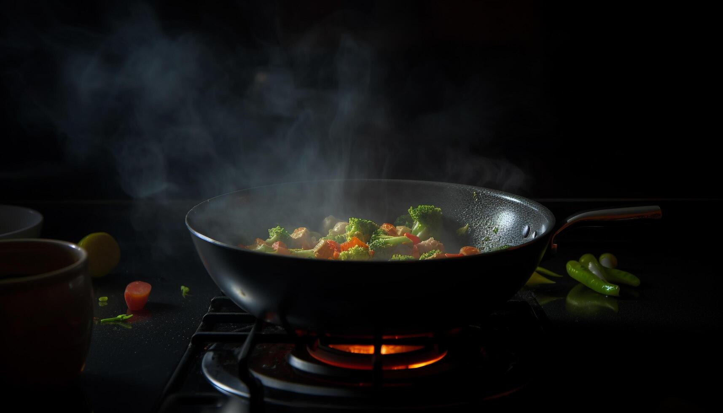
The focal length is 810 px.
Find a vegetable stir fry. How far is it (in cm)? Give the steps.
Position in the image: (366, 238)
Endpoints: (240, 244), (466, 231)
Span in pixels = sqrt((466 - 240)^2 + (244 - 231)^2) = 226 px
True span: about 21.6 cm
Distance from the camera = focal length * true span / span in pixels = 810 * 21.6 / 226 = 77.4 cm
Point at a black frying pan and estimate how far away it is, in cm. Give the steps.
Position in the image: (377, 280)
Endpoints: (200, 255), (659, 215)
Span in pixels = sqrt((659 - 200)^2 + (255 - 215)^2) = 461 px
True span: about 34.1 cm
Distance from the camera = focal length * true span / span in pixels = 810 * 34.1 / 461 = 59.9 cm
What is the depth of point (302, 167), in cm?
98.0
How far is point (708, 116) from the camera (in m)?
0.96
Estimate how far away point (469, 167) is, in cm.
98.2
